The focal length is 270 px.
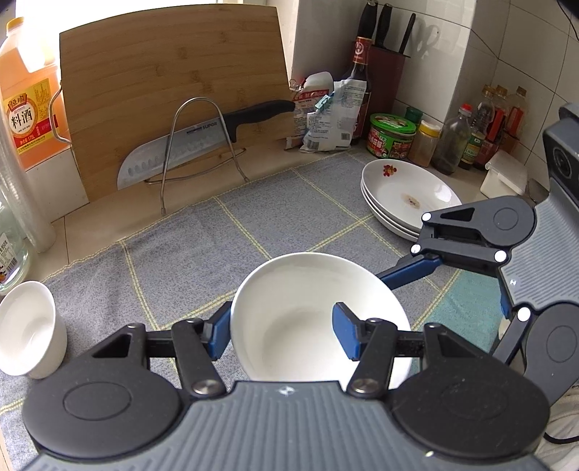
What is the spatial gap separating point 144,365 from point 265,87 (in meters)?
0.437

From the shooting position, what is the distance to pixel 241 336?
0.457 ft

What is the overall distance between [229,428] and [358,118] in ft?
1.914

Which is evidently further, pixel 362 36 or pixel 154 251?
pixel 362 36

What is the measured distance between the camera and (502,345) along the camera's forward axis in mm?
88

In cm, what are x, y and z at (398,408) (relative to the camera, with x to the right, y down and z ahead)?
(2.4, 3.6, 4.7)

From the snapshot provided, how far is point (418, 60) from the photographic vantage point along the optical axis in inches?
18.62

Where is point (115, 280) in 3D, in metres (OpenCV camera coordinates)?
(-0.206, 0.046, 0.277)

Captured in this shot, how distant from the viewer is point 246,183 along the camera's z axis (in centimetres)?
42.4

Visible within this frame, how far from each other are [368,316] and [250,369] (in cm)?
8.9

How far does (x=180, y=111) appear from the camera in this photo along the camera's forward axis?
0.323 meters

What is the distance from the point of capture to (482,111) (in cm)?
47.7

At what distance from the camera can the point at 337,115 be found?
0.482m

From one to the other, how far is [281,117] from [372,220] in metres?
0.228

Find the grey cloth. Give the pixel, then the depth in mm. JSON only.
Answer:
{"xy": [253, 221], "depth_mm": 370}

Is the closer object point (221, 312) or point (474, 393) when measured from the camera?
point (474, 393)

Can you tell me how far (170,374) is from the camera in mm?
216

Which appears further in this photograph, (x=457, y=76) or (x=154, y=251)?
(x=457, y=76)
